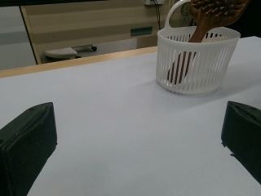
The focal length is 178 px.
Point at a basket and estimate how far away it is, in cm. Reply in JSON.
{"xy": [196, 61], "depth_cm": 27.1}
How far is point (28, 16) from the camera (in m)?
1.184
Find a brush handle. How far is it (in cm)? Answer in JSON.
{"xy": [185, 57], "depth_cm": 27.2}
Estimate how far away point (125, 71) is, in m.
0.388
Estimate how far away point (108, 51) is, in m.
2.142
